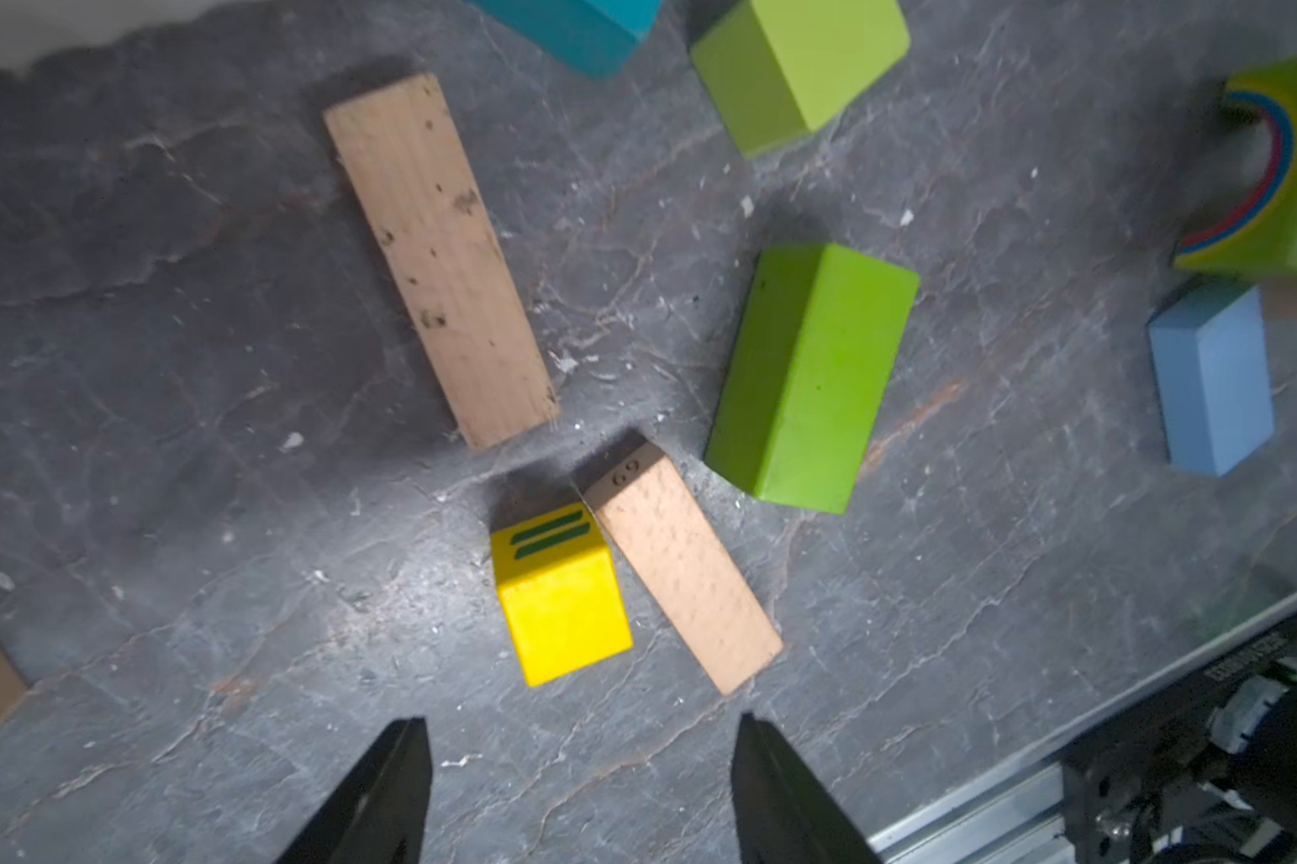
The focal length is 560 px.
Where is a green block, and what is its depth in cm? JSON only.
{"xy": [829, 301], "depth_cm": 13.3}
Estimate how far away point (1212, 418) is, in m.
0.201
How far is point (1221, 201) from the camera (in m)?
0.196
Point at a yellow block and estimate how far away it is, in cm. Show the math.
Location: (554, 557)
Edge pixels: (504, 611), (615, 576)
Apparent size = √((615 - 504)² + (611 - 576)²) = 116 px
Physical size ≈ 2.8 cm
Depth = focal length × physical size / apparent size = 560 × 2.8 / 116 = 13.5 cm
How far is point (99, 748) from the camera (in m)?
0.144
